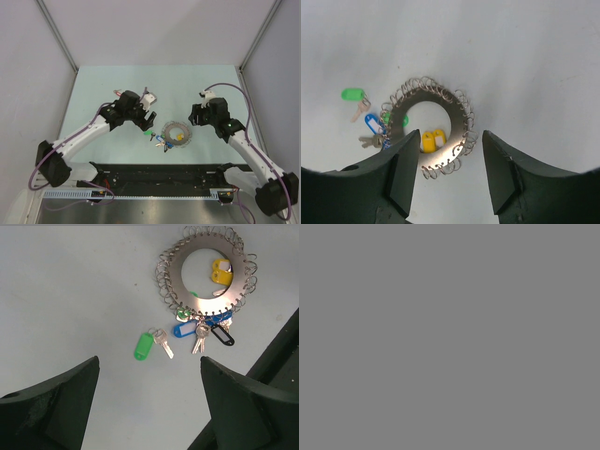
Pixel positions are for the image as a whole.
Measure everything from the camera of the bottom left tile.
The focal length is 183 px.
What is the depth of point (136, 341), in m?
0.308
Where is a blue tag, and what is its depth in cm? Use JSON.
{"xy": [184, 330], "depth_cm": 30.7}
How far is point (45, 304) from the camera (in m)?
0.299
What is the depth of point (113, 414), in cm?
31.0
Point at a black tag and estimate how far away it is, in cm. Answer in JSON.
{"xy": [223, 337], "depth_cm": 31.0}
